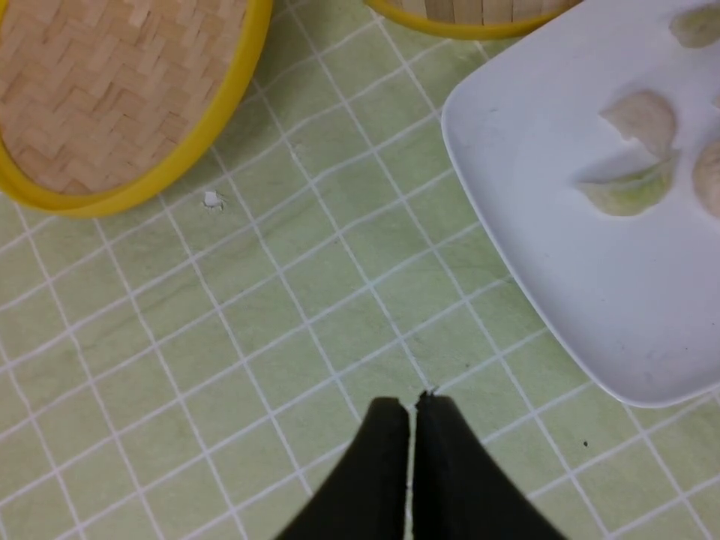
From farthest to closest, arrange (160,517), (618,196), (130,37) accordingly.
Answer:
(130,37)
(160,517)
(618,196)

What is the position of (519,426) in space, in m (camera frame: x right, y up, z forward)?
(0.095, -0.093, 0.399)

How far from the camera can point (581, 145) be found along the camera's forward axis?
41.6 cm

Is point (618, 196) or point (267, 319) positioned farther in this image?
point (267, 319)

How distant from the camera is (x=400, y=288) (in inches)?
16.81

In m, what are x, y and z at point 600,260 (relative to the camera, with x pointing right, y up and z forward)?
(0.145, 0.006, 0.401)

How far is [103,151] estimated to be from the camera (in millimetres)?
455

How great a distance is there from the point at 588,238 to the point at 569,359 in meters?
0.075

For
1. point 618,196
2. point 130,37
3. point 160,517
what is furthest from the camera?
point 130,37

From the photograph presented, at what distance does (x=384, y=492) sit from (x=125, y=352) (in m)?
0.407

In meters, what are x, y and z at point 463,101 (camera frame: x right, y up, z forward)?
(0.064, 0.105, 0.420)

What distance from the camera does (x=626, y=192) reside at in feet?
1.305

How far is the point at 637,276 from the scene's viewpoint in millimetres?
396

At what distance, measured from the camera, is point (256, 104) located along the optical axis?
0.472m

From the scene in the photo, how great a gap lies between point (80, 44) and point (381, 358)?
0.310m

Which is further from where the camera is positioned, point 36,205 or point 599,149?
point 36,205

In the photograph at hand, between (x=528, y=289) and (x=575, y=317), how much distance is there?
3.4 centimetres

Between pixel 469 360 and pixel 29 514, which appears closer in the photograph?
pixel 469 360

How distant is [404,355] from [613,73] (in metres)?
0.220

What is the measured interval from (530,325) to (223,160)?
23.4 cm

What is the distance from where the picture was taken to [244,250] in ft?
1.488

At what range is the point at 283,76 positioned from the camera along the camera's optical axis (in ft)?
1.545

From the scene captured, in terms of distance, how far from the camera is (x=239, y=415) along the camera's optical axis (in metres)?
0.434
